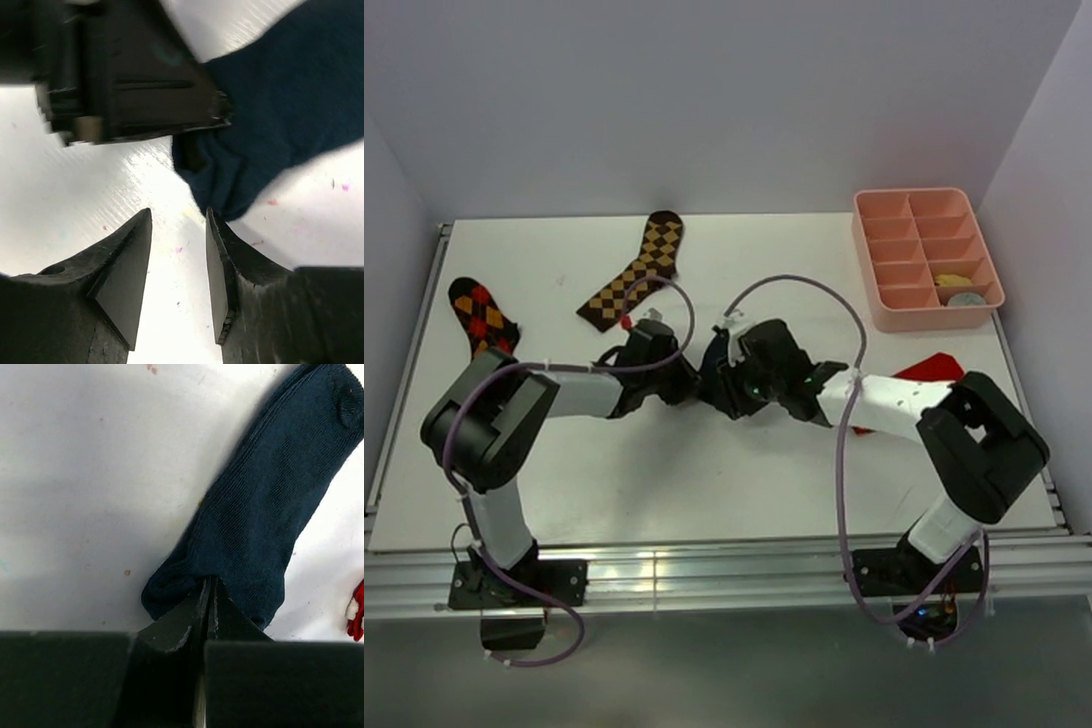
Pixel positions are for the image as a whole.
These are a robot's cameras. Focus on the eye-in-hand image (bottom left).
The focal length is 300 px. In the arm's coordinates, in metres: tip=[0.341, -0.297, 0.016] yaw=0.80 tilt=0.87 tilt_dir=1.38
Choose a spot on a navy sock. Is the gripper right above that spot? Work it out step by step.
Navy sock: at (285, 500)
Where the gripper would land: (204, 578)
Error right in the image ≈ 0.046 m
Error up in the image ≈ 0.035 m
Image right, in the arm's axes = (cos(yaw), sin(yaw)) = (cos(0.80), sin(0.80)) = (0.697, 0.717)
Image up, in the arm's axes = (-sin(yaw), cos(yaw)) = (-0.717, 0.697)
Move = error right × image right + error up × image up = 0.046 × (0.697, 0.717) + 0.035 × (-0.717, 0.697) = (0.007, 0.057) m
New position = tip + move = (0.341, -0.297) + (0.007, 0.057) = (0.348, -0.240) m
Distance to move = √(0.007² + 0.057²) = 0.057 m
Lined up (within 0.02 m)? 0.057 ≥ 0.02, so no
